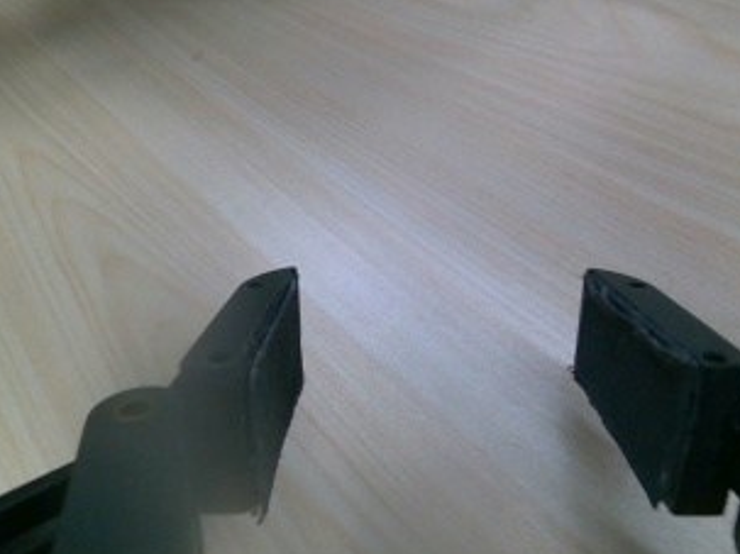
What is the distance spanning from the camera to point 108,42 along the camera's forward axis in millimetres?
249

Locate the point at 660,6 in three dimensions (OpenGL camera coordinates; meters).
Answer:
(0.097, 0.091, -0.171)

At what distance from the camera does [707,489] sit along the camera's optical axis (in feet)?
0.232

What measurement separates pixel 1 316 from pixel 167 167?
0.074 metres

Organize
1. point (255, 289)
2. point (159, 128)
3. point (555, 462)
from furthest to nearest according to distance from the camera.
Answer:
point (159, 128)
point (555, 462)
point (255, 289)

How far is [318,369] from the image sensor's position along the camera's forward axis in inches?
5.57

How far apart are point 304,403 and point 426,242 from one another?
0.055 metres

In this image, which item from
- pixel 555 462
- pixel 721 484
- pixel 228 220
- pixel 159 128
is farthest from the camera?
pixel 159 128

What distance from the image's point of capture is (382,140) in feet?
0.574

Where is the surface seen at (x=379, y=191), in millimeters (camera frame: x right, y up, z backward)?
(3, 27, -165)

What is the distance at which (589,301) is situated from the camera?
0.092 m

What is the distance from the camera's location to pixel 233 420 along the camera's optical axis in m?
0.070

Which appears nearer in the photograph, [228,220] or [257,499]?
[257,499]

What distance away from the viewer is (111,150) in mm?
209

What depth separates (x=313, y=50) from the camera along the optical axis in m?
0.207

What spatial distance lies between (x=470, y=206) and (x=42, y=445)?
0.138 meters

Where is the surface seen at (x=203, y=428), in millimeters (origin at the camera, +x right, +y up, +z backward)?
(-21, -20, -70)

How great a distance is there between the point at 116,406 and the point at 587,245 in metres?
0.117

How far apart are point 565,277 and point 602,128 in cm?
5.2

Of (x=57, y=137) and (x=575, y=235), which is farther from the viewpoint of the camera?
(x=57, y=137)

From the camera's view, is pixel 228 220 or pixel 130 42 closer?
pixel 228 220

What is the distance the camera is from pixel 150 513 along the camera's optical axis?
0.051 meters

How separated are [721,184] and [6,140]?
10.54 inches
